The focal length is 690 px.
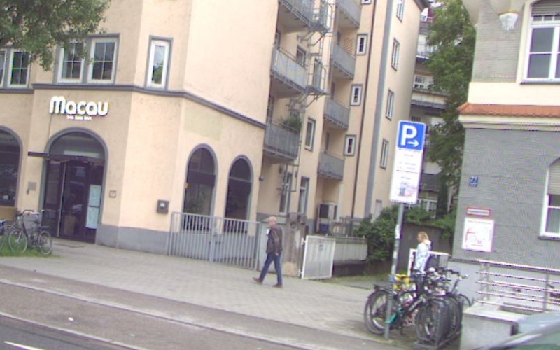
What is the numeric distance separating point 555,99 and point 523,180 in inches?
80.9

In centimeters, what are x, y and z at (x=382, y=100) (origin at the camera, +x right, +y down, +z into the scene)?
(588, -422, 4319)

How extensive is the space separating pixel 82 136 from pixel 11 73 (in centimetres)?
522

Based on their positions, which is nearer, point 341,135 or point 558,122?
point 558,122

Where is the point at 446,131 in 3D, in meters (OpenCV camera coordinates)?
(11.65, -2.92, 52.85)

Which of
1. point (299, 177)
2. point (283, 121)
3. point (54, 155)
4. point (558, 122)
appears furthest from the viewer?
point (299, 177)

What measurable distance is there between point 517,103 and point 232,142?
10.7 m

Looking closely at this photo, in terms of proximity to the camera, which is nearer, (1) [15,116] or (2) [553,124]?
(2) [553,124]

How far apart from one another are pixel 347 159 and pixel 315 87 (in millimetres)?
9632

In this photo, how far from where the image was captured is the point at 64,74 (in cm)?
2395

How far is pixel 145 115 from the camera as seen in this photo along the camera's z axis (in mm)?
22720

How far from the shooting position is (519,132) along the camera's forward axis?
19083 millimetres

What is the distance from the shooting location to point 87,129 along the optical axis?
22.9 metres

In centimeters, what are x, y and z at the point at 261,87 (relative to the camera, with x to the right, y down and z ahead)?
(-84, -344, 2860)

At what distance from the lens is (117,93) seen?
889 inches

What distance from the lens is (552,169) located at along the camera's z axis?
18915mm

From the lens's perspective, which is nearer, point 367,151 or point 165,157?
point 165,157

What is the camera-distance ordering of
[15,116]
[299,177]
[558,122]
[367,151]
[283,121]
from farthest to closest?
1. [367,151]
2. [299,177]
3. [283,121]
4. [15,116]
5. [558,122]

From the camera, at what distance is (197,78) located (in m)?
23.6

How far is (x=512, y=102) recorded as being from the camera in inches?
755

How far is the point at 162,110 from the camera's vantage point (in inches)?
900

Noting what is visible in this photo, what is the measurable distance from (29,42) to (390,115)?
32.7m

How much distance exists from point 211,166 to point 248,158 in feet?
8.75
